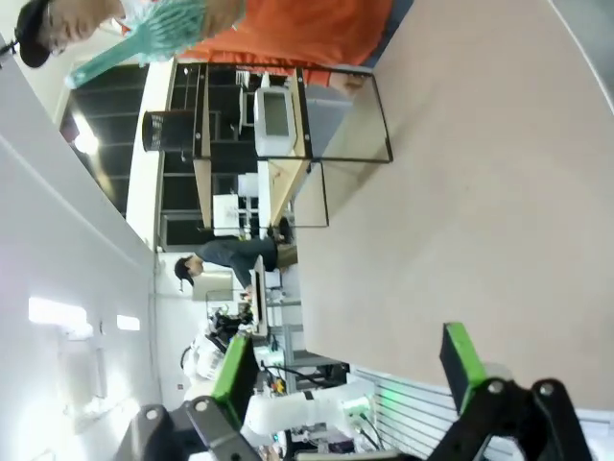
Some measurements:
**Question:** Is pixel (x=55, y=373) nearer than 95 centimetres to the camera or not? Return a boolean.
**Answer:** false

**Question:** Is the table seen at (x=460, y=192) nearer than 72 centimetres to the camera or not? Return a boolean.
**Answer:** true

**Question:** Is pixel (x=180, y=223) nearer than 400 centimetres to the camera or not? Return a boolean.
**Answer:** false

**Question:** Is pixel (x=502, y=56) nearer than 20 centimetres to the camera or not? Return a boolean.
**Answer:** false

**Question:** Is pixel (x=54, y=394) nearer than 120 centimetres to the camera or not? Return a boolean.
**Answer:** false

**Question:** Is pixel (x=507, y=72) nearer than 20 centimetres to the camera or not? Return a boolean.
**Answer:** false

